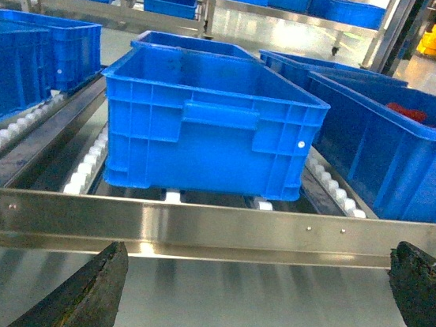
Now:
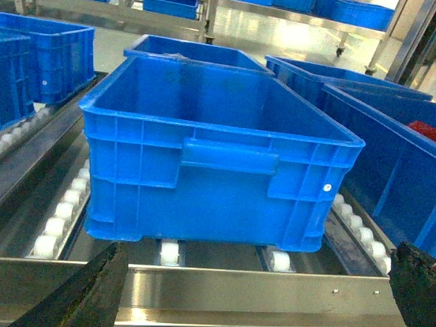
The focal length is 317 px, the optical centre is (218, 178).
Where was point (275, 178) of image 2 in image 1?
[257, 134]
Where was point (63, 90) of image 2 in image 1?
[75, 79]
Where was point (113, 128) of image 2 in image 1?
[129, 91]
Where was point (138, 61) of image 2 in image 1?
[143, 50]
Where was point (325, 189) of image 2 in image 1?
[300, 145]
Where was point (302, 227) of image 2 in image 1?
[281, 179]
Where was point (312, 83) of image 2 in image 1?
[299, 71]
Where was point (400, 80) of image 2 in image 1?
[383, 71]
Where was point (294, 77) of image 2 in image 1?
[283, 66]
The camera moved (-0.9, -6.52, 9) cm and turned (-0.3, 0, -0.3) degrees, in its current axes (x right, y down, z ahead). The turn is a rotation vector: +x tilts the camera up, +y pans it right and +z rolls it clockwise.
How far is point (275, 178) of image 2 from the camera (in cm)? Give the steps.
In image 1: (257, 134)
Lens distortion: small
With the camera's turn undone = (257, 134) rotated by (0.3, 0, 0.3) degrees = (257, 133)
Disparity in y = 133 - 178 = -45 px
Pixels from centre = 133 - 178 = -45 px
Depth = (focal length * move down - pixels from centre * move ahead) / disparity = (317 * (-6.52) - (-45) * 9) / (-45) = (-2066.84 - (-405)) / (-45) = -1661.84 / (-45) = 36.9 cm
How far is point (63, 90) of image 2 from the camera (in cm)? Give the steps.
In image 1: (75, 79)
Lens distortion: small
With the camera's turn undone = (75, 79) rotated by (0.3, 0, 0.3) degrees = (75, 76)
Disparity in y = 76 - 90 = -14 px
Pixels from centre = 76 - 178 = -102 px
Depth = (focal length * move down - pixels from centre * move ahead) / disparity = (317 * (-6.52) - (-102) * 9) / (-14) = (-2066.84 - (-918)) / (-14) = -1148.84 / (-14) = 82.1 cm
